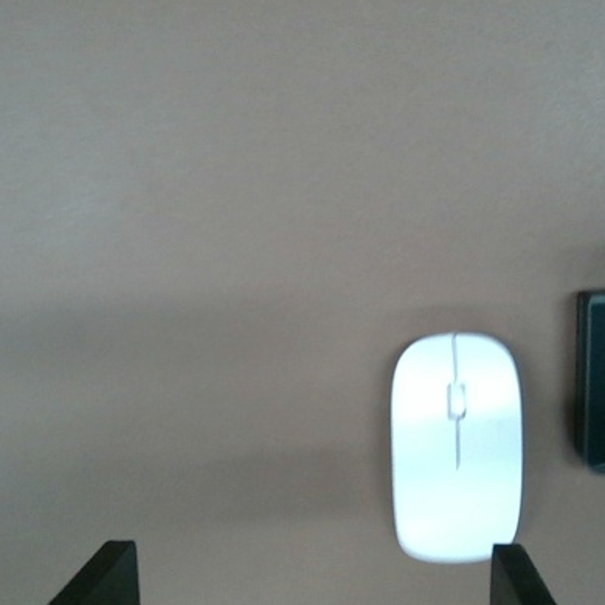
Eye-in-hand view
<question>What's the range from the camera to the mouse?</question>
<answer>10.1 inches.</answer>
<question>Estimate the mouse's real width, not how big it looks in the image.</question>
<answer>2.2 inches.</answer>
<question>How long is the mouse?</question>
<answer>4.3 inches.</answer>
